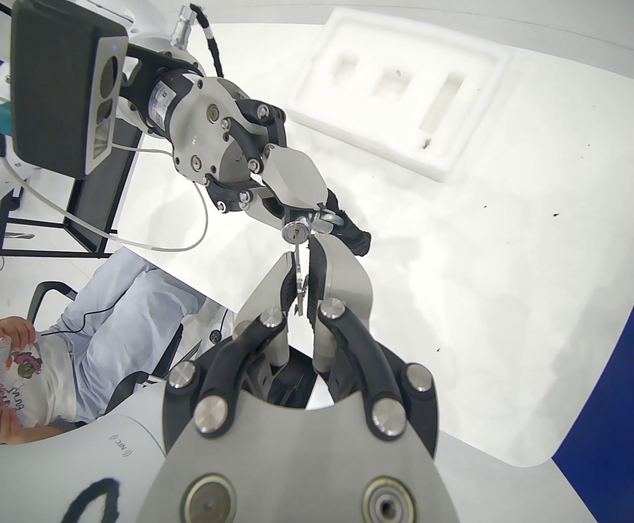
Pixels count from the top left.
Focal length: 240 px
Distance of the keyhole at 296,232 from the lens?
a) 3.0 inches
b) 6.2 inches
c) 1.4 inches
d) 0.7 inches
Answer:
b
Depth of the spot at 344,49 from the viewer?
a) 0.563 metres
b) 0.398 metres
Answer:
b
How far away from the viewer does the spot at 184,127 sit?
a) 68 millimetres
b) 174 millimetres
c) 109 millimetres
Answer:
b
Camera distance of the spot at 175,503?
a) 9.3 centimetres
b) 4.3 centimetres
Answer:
b
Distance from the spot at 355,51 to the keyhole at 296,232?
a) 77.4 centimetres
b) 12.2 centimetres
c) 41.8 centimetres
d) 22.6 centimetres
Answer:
c
